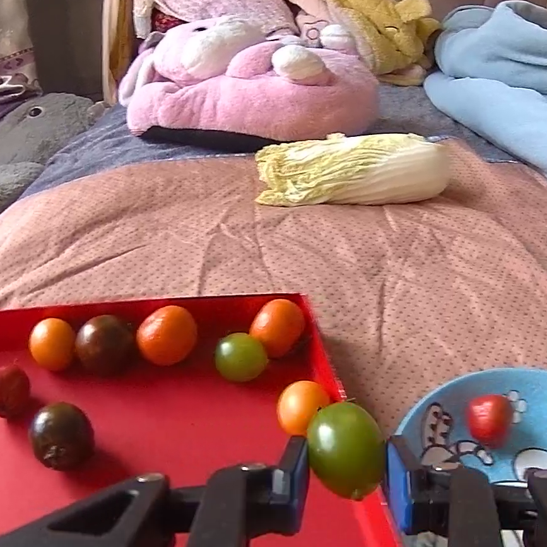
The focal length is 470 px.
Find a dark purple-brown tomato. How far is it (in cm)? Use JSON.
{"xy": [104, 344], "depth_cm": 26.5}
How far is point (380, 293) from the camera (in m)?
0.381
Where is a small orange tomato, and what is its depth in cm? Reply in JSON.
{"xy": [51, 344], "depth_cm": 25.9}
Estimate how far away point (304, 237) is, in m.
0.428
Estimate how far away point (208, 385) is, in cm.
28.4
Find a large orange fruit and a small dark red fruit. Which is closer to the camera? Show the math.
Large orange fruit: at (166, 335), depth ≈ 27.5 cm
Small dark red fruit: at (7, 390), depth ≈ 22.3 cm
Depths: 22.3 < 27.5
Closer to the camera: small dark red fruit
